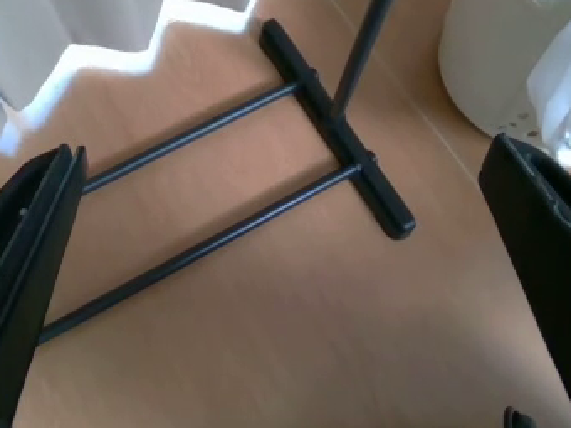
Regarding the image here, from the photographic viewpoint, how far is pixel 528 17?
0.624 m

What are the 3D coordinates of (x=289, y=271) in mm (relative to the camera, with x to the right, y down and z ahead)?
(3, 79, 789)

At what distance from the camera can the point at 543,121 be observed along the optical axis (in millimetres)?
599

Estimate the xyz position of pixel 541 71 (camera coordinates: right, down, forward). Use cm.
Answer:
(28.1, -15.9, 62.6)

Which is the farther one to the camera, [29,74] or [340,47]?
[340,47]

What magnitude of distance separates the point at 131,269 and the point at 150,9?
1.254ft

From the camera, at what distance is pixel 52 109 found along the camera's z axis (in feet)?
2.732

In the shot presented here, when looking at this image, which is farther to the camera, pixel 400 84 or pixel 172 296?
pixel 400 84

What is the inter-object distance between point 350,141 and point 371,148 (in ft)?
0.170

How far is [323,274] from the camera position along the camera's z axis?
0.792 metres

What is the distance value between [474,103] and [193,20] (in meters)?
0.468

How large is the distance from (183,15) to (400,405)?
2.238 ft

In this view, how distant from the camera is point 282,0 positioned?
3.086 feet

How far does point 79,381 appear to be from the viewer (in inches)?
28.30

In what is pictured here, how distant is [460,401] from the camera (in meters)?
0.753

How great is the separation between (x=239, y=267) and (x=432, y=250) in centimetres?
27.9

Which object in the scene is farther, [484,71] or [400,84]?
[400,84]

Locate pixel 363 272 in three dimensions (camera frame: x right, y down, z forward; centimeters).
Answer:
(10.7, 8.1, 79.8)

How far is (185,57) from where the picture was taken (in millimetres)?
887

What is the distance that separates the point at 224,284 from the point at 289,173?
0.194 metres

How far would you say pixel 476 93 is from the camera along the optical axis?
81.6cm
